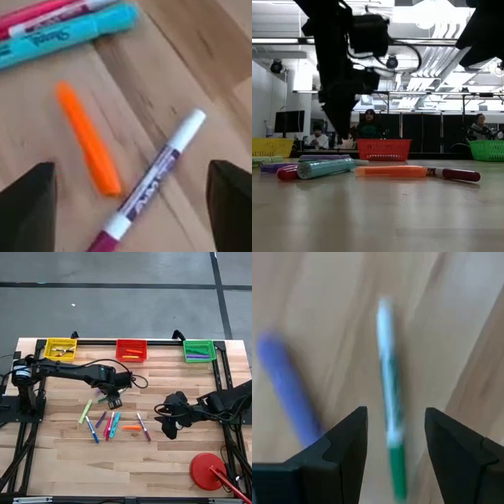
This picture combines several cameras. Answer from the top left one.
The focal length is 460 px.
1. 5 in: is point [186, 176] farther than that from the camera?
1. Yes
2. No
1.
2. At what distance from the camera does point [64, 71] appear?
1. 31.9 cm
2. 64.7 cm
1.
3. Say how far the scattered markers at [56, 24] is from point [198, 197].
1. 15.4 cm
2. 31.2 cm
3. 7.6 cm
1.
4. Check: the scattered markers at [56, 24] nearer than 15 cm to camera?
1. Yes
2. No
2.
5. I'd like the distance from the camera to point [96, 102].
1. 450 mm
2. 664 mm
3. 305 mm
3.
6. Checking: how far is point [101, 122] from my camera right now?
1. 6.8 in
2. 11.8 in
2.
